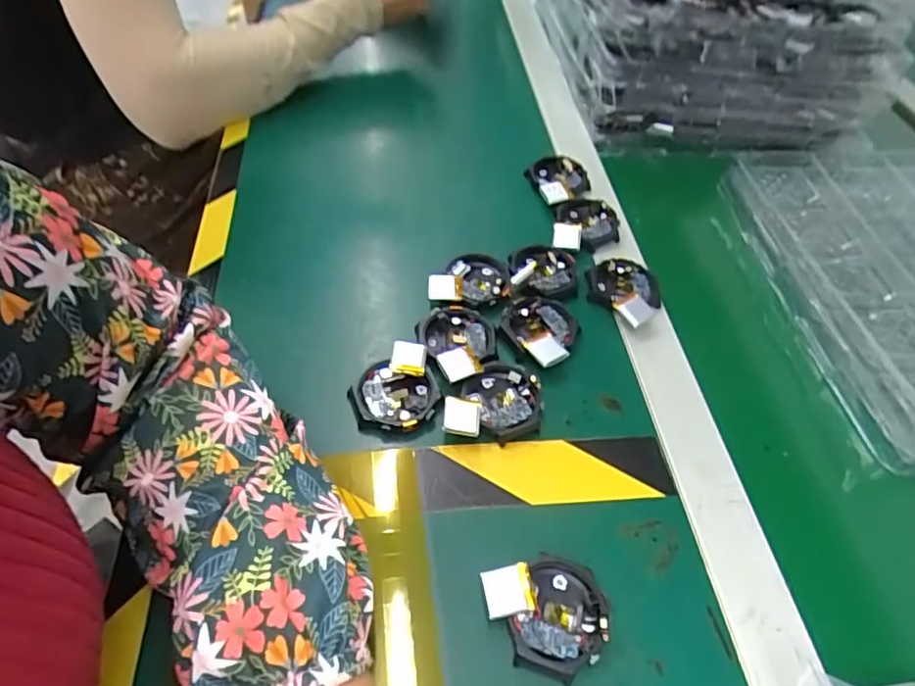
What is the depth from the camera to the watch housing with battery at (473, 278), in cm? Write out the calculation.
Edges: (428, 281), (509, 281)
Real size across the line of sight ≈ 5.9 cm
Size in the image = 509 − 428 = 81 px
Focal length ≈ 580 px
Distance = focal length × real size / size in the image = 580 × 5.9 / 81 = 42.2 cm
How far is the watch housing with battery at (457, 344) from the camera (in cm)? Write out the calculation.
Edges: (434, 308), (481, 371)
Real size across the line of sight ≈ 5.2 cm
Size in the image = √((481 − 434)² + (371 − 308)²) = 79 px
Distance = focal length × real size / size in the image = 580 × 5.2 / 79 = 38.2 cm
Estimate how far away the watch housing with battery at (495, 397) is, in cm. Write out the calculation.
Edges: (484, 364), (531, 434)
Real size across the line of sight ≈ 5.2 cm
Size in the image = √((531 − 484)² + (434 − 364)²) = 84 px
Distance = focal length × real size / size in the image = 580 × 5.2 / 84 = 35.9 cm
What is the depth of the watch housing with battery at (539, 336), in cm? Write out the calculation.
Edges: (512, 301), (568, 357)
Real size across the line of sight ≈ 5.4 cm
Size in the image = √((568 − 512)² + (357 − 301)²) = 79 px
Distance = focal length × real size / size in the image = 580 × 5.4 / 79 = 39.6 cm
